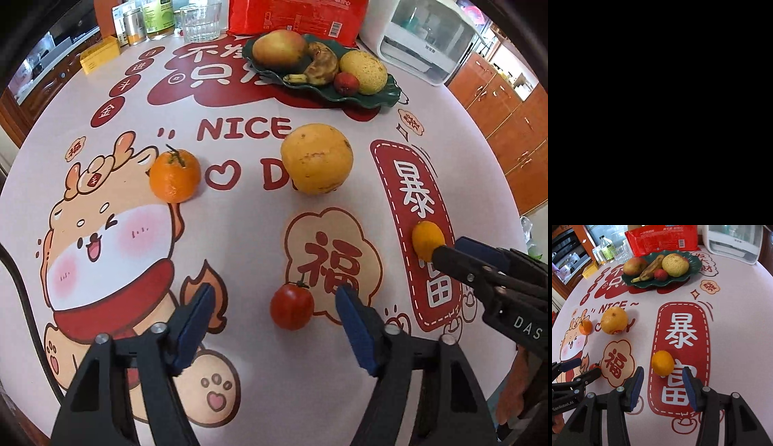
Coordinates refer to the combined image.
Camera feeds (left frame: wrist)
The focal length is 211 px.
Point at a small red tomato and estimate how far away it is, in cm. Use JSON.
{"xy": [291, 306], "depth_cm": 11.7}
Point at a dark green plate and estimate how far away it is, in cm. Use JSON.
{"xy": [377, 97], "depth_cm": 21.8}
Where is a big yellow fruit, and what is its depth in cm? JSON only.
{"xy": [316, 158], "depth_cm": 12.4}
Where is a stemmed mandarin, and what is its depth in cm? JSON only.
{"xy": [176, 175], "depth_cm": 12.5}
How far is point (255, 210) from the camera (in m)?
0.157
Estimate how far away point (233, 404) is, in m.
0.108
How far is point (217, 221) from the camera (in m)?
0.150
